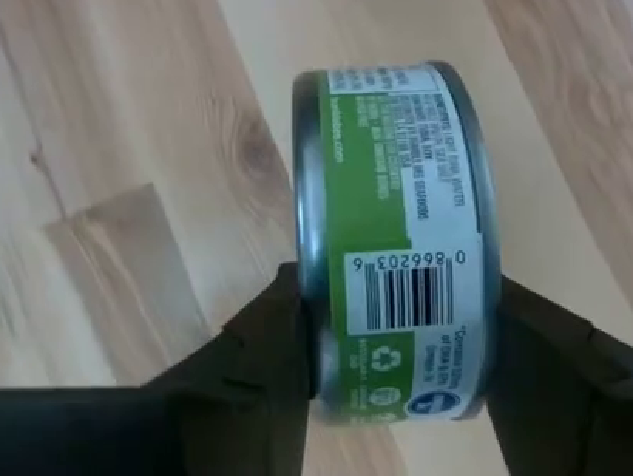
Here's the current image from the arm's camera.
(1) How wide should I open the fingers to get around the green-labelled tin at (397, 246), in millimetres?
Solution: 34mm
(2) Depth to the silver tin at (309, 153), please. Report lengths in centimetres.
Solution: 8.9cm
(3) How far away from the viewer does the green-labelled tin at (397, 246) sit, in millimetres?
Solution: 85mm
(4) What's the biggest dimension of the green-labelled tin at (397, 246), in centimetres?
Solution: 6.9cm
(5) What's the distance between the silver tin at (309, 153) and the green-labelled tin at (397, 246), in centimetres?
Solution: 2.3cm
